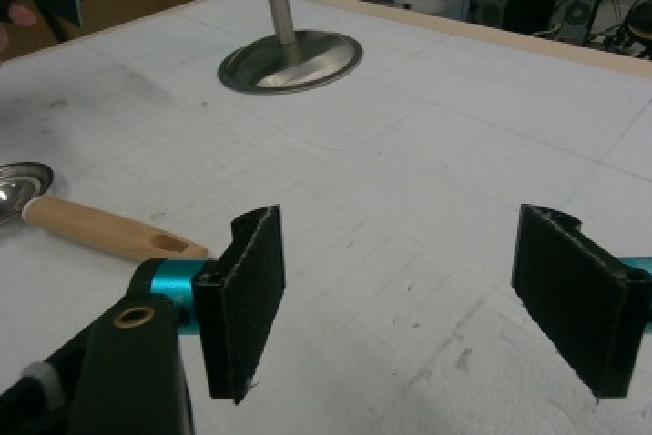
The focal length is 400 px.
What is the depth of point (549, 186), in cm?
23.3
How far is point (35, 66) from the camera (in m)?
0.470
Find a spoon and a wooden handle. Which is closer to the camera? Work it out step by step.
Spoon: pixel (11, 186), depth ≈ 27.1 cm
Wooden handle: pixel (110, 232), depth ≈ 21.6 cm
Comparison: 21.6 < 27.1
Answer: wooden handle
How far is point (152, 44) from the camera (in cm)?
48.5
